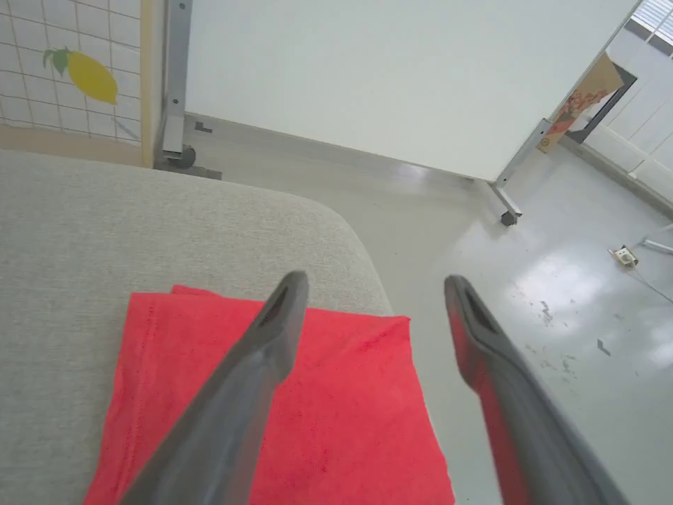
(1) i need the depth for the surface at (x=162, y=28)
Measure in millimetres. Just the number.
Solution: 737
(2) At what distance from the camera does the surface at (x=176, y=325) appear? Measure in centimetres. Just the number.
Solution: 22.4
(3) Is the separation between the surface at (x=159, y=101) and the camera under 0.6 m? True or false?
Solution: false
